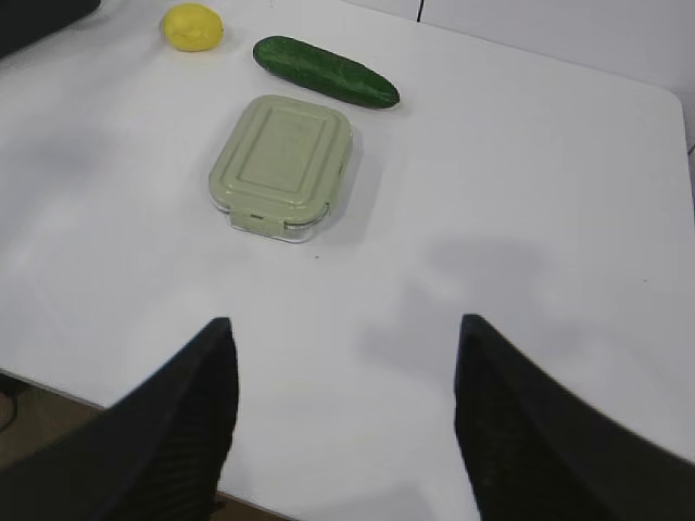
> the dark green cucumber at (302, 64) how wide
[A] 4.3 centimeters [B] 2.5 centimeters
A
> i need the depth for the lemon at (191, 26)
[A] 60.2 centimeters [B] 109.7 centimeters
A
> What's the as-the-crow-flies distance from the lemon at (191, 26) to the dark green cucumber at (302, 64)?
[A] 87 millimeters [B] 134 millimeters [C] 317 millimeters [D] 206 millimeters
B
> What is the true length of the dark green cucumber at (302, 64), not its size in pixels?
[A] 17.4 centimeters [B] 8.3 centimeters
A
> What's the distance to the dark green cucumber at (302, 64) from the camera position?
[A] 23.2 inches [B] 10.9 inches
A
